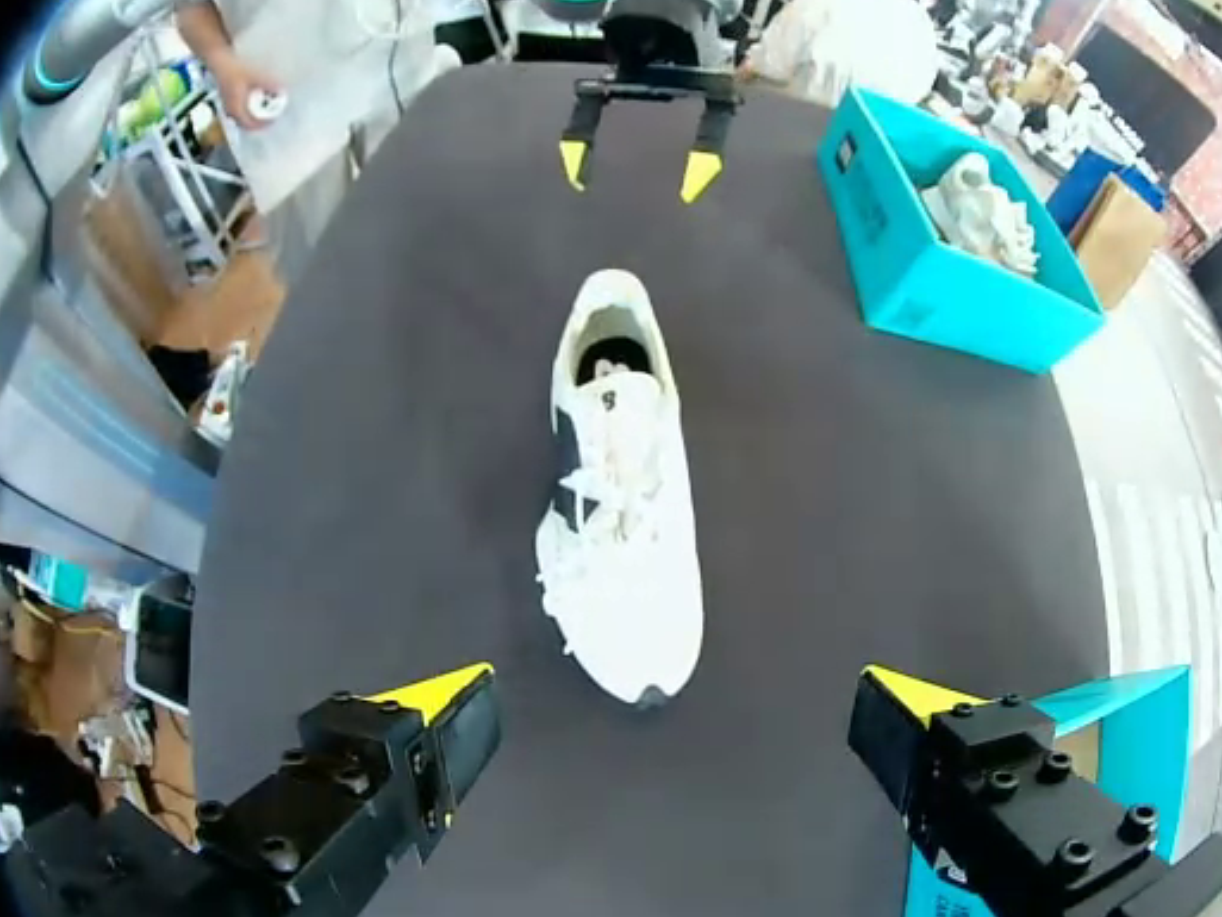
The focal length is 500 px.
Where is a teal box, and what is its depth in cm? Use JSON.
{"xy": [923, 289], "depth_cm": 43.0}
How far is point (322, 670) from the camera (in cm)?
29.8
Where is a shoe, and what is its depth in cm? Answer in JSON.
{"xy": [615, 544], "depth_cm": 29.7}
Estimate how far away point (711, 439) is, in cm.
42.1
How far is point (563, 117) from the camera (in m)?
0.56
